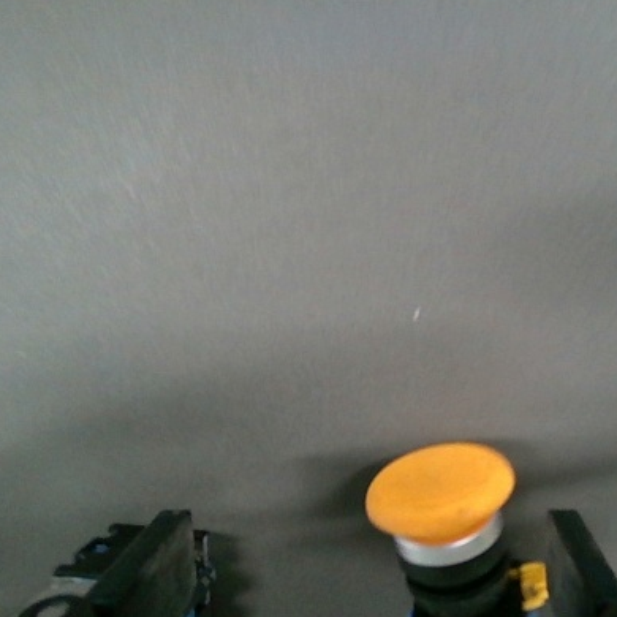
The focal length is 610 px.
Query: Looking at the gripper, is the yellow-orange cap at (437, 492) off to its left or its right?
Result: Right.
